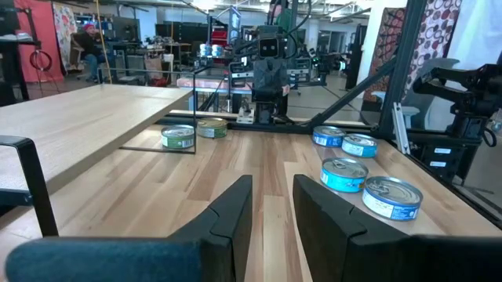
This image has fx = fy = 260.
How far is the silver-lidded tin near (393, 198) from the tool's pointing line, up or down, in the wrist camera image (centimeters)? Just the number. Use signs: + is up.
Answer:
-15.9
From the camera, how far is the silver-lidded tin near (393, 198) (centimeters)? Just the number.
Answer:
39.2
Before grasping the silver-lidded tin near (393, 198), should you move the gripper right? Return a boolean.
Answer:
true
